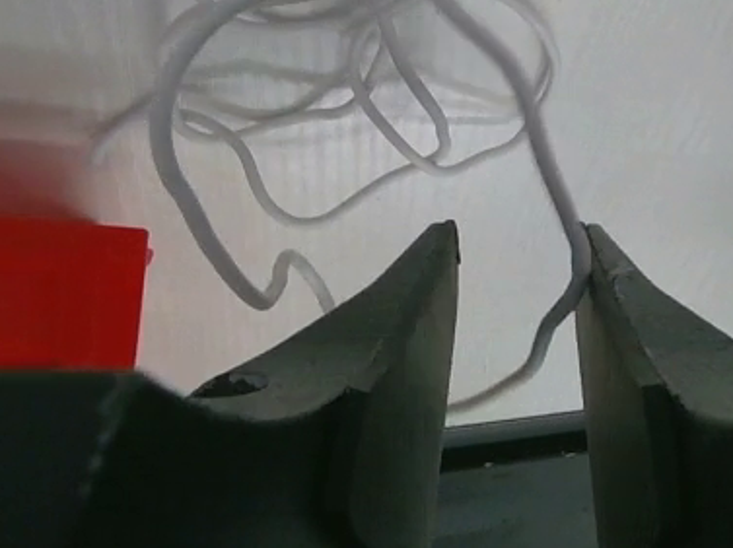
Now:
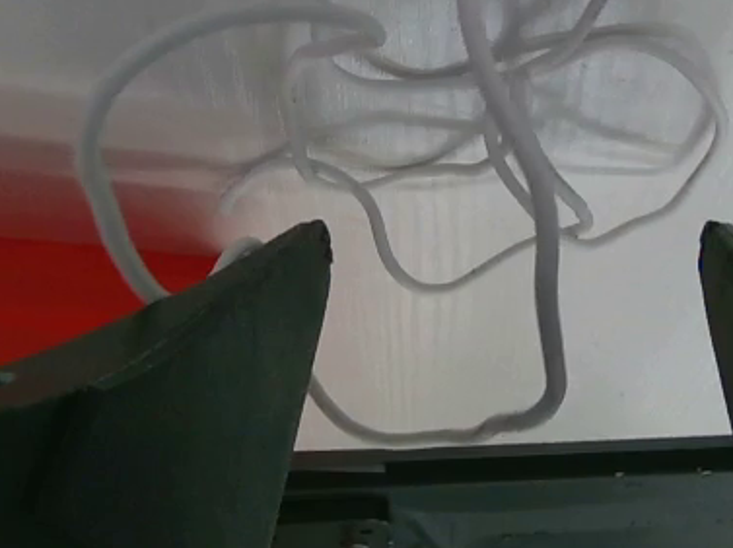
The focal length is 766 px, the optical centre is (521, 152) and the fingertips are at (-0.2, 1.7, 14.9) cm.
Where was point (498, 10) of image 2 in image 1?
out of view
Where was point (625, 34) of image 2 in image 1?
out of view
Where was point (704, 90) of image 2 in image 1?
[542, 35]
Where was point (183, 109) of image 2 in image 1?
[55, 55]
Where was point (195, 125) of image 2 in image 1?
[66, 72]
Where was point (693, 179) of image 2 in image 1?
[532, 118]
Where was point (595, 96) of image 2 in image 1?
[447, 37]
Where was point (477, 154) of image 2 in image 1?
[343, 97]
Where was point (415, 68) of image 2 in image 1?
[283, 12]
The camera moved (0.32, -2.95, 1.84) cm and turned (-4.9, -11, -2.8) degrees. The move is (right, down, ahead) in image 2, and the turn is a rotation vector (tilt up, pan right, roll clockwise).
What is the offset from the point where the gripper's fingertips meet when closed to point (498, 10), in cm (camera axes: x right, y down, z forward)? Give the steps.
Match in image 1: out of view, so can't triangulate
Depth ≈ 13.7 cm
Right of the camera = (x - centre x) * depth / focal length = (498 - 521) * 13.7 / 766 = -0.4 cm
Down from the camera = (y - centre y) * depth / focal length = (10 - 152) * 13.7 / 766 = -2.5 cm
From the fingertips = (right, down, depth) - fingertips = (-0.4, -2.5, 13.7) - (-0.2, 1.7, 14.9) = (-0.2, -4.2, -1.2) cm
Between the fingers? no
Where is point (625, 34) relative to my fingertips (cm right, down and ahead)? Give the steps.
Match in image 1: out of view, so can't triangulate
Depth ≈ 14.4 cm
Right of the camera = (x - centre x) * depth / focal length = (625 - 521) * 14.4 / 766 = 2.0 cm
Down from the camera = (y - centre y) * depth / focal length = (34 - 152) * 14.4 / 766 = -2.2 cm
From the fingertips = (right, down, depth) - fingertips = (2.0, -2.2, 14.4) - (-0.2, 1.7, 14.9) = (2.2, -3.9, -0.5) cm
Between the fingers? no
